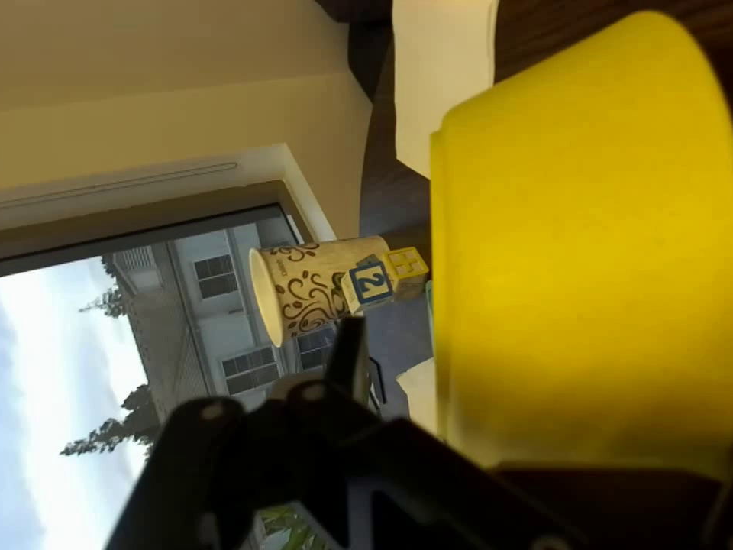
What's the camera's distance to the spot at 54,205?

Depth: 54.7 in.

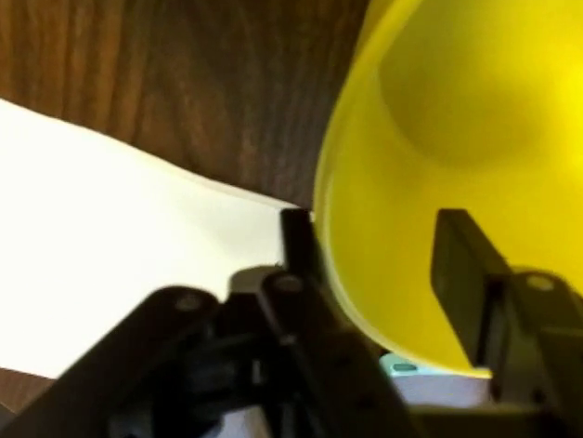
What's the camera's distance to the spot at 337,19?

Depth: 7.3 in.

